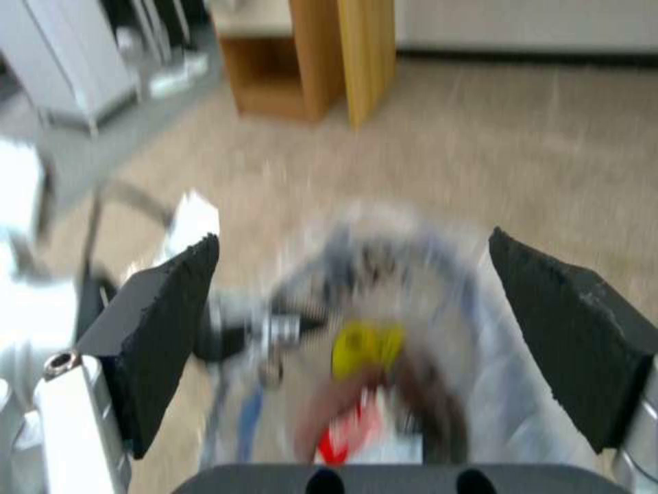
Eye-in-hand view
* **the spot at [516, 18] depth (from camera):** 121.0 cm
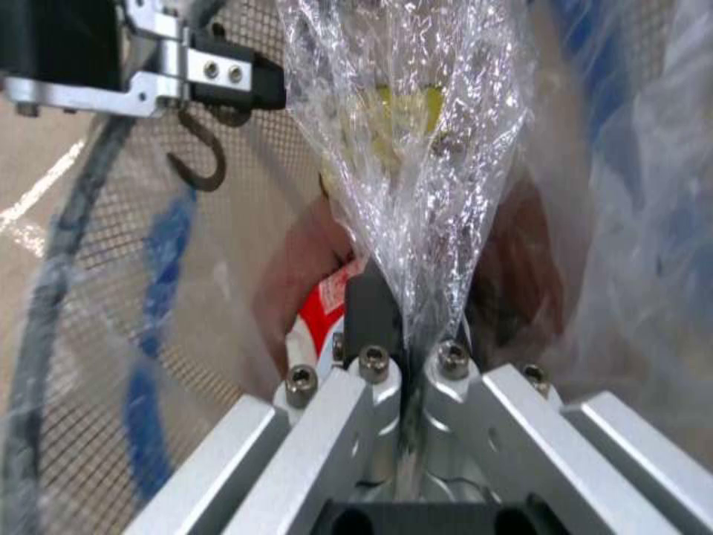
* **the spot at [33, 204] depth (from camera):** 76.0 cm
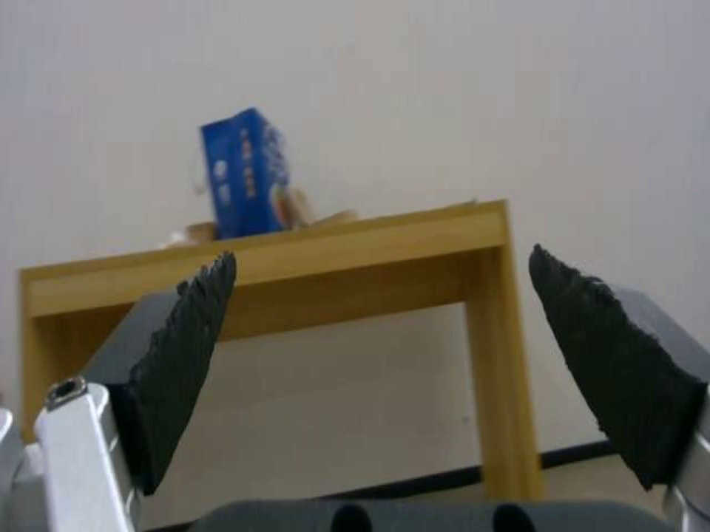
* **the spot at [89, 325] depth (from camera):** 116.6 cm
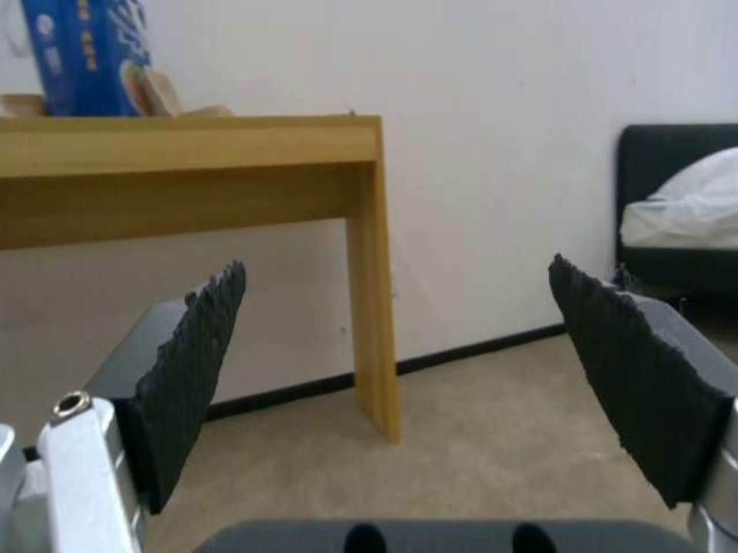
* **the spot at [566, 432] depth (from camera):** 116.9 cm
